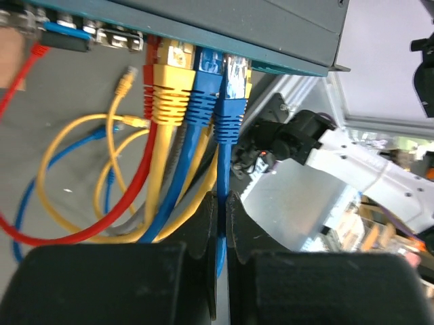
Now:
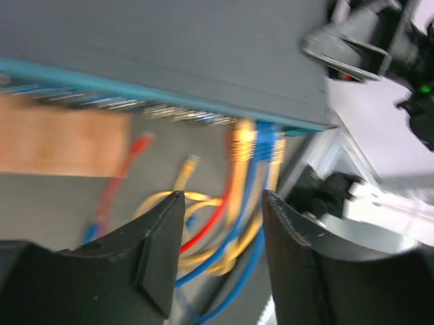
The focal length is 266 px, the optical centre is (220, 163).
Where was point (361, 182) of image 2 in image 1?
[333, 129]
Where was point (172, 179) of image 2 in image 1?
[106, 98]
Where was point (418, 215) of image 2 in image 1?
[382, 176]
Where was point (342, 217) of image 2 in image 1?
[304, 164]
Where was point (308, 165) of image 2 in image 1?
[278, 93]
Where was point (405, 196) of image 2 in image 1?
[368, 139]
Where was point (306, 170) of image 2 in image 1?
[274, 98]
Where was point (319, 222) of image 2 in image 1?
[278, 162]
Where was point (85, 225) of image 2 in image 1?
out of view
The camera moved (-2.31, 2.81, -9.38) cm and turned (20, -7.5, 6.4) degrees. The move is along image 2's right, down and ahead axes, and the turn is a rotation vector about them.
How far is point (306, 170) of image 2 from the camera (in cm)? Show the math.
Match in image 1: (274, 98)
Lens distortion: small
Corrected for the turn = (274, 98) rotated by (-20, 7.5, -6.4) degrees = (307, 184)
Shift in y = 184 − 170 = 14 px
Pixels from centre = 184 − 163 = 21 px
Depth = (focal length × move down − pixels from centre × move ahead) / shift = (266 × 2.81 − 21 × (-9.38)) / 14 = (747.46 − (-196.98)) / 14 = 944.44 / 14 = 67.5 cm
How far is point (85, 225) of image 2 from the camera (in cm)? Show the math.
Match in image 1: out of view, so can't triangulate
Depth ≈ 39.1 cm
